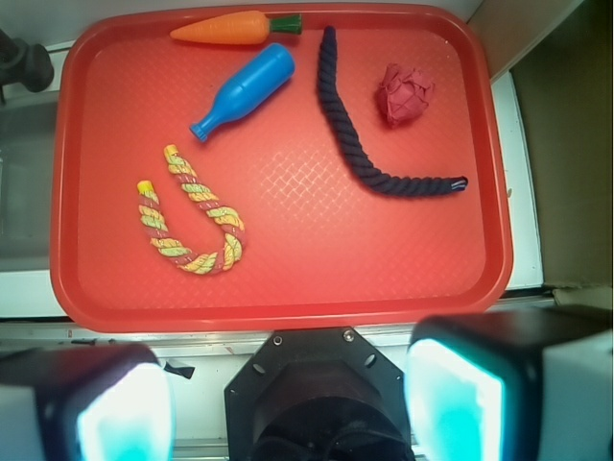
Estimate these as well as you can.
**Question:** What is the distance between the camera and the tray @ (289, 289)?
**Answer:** Somewhere near 28.5 cm.

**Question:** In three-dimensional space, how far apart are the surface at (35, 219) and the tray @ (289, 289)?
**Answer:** About 26.2 cm, straight-line.

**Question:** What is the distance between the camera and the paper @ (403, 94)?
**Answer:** Roughly 28.4 cm from the viewpoint.

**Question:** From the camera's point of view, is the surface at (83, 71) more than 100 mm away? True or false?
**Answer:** True.

